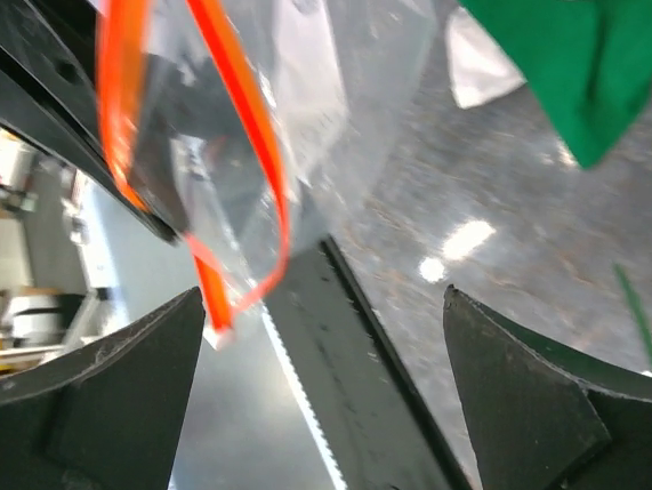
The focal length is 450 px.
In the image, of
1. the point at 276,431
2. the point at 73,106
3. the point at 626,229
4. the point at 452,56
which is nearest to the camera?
the point at 73,106

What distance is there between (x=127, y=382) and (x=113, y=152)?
11.4 cm

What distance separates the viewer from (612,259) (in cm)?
29.5

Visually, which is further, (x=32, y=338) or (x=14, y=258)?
(x=14, y=258)

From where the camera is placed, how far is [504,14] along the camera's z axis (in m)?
0.301

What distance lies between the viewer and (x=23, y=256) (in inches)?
167.88

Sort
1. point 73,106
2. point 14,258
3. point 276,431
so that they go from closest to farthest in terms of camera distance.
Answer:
point 73,106 → point 276,431 → point 14,258

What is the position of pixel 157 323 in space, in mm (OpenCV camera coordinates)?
(-42, 20, 112)

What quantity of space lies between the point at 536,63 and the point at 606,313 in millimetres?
178

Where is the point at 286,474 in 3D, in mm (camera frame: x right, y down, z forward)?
(-46, 262, 511)

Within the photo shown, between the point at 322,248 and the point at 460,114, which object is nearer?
the point at 460,114

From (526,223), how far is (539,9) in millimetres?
146

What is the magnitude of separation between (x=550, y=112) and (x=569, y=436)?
29.1 centimetres

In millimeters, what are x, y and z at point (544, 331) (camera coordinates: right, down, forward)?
(160, 63, 325)

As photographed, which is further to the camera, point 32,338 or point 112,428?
point 32,338

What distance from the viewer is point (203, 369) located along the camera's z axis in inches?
24.86

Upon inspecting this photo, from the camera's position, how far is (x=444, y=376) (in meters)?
0.379

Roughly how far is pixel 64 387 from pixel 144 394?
1.16 inches

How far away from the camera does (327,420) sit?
18.43 inches

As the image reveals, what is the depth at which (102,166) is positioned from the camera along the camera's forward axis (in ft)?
0.634

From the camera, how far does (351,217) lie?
452 millimetres

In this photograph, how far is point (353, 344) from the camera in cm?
44.7

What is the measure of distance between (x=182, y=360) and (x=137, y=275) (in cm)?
71.6
